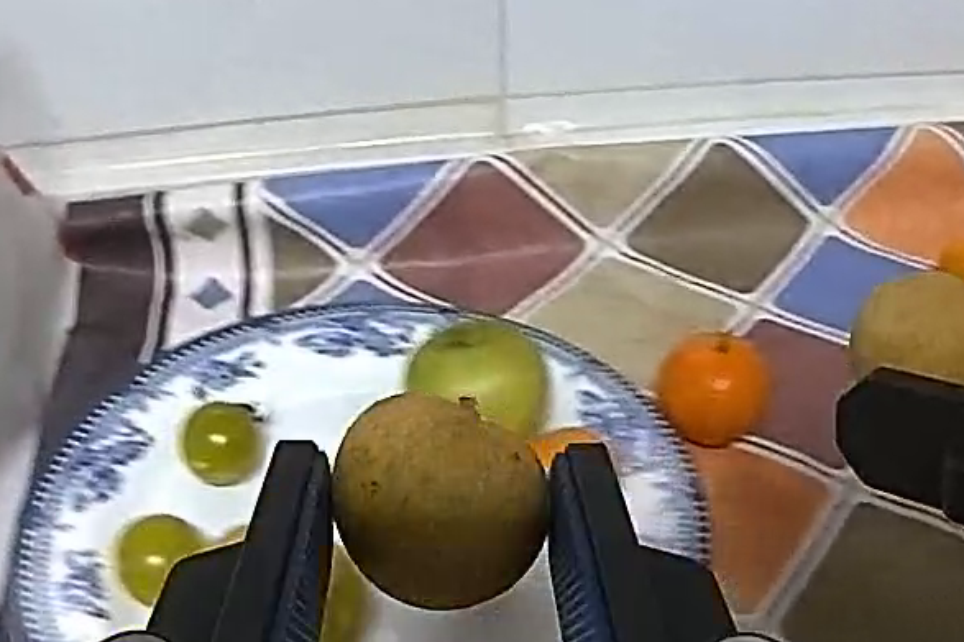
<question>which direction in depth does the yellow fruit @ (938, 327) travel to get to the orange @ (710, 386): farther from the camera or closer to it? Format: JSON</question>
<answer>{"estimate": "farther"}</answer>
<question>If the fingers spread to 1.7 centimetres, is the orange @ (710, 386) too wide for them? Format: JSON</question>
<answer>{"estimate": true}</answer>
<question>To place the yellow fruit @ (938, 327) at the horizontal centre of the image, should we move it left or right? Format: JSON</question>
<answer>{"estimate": "left"}</answer>
